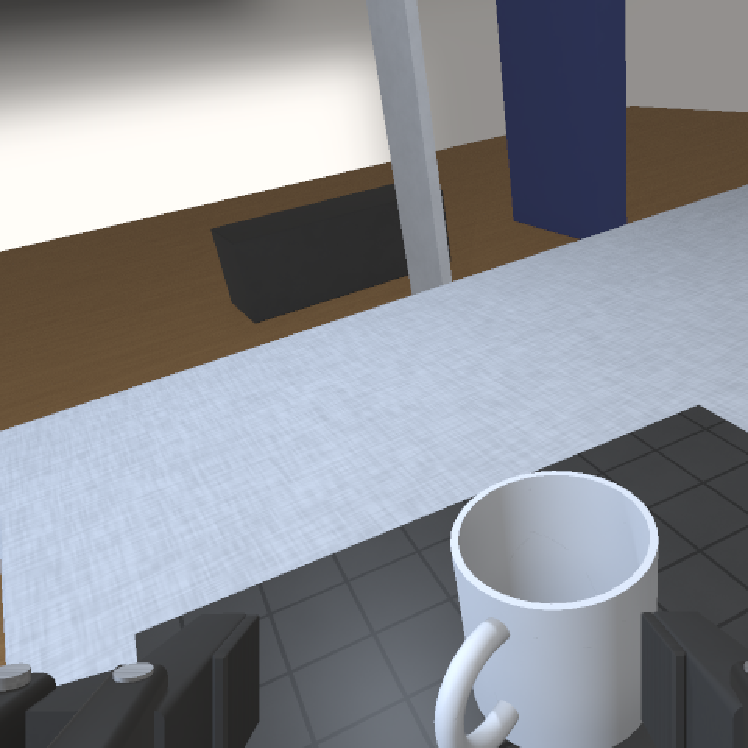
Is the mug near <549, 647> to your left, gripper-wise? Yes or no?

No

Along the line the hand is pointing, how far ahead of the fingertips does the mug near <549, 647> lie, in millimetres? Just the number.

127

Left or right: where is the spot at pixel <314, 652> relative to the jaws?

left

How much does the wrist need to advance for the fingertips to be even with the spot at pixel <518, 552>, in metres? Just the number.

0.202

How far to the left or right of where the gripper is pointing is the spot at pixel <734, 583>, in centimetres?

13.7 right

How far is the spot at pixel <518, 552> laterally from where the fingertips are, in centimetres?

3.0 right

